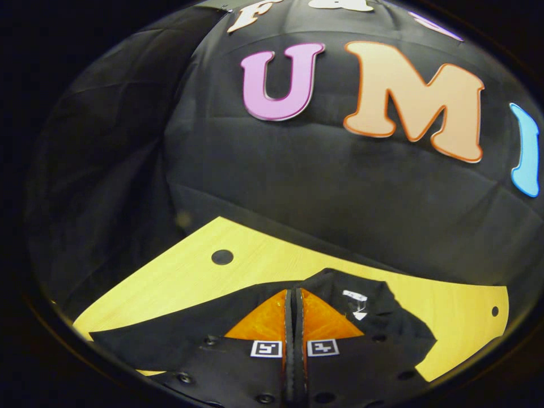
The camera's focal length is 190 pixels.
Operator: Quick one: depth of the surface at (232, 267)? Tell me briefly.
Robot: In camera coordinates, the surface at (232, 267) has a depth of 363 millimeters.
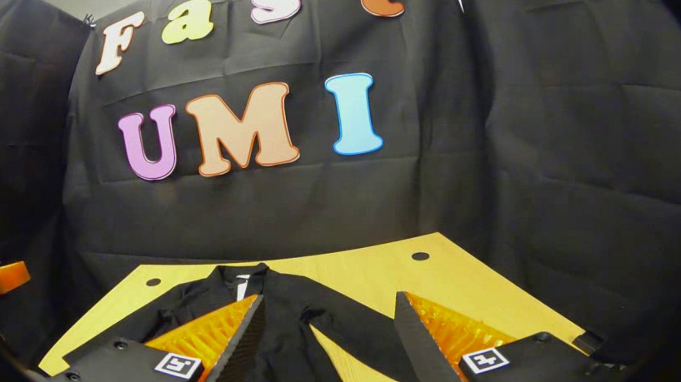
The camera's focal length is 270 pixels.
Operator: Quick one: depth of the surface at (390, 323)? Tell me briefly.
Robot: In camera coordinates, the surface at (390, 323) has a depth of 485 millimeters.
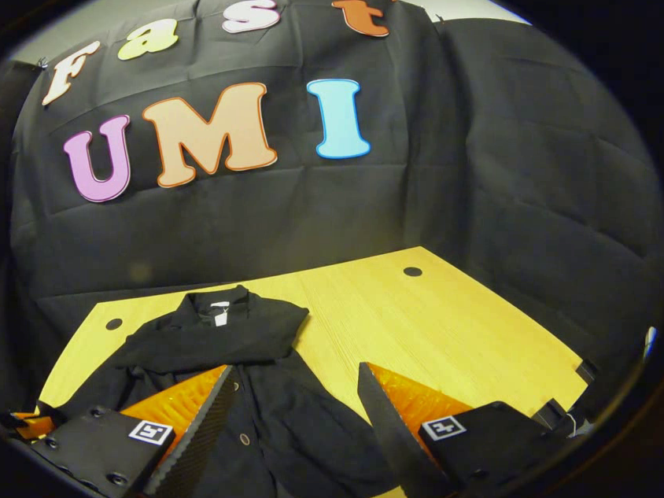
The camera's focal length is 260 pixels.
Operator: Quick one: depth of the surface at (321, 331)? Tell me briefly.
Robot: In camera coordinates, the surface at (321, 331) has a depth of 480 millimeters.
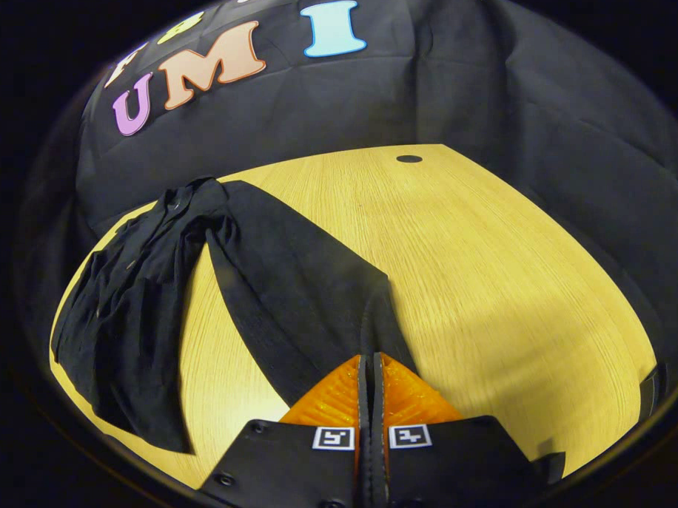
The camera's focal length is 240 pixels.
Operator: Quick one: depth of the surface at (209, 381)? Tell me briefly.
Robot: In camera coordinates, the surface at (209, 381) has a depth of 146 millimeters.
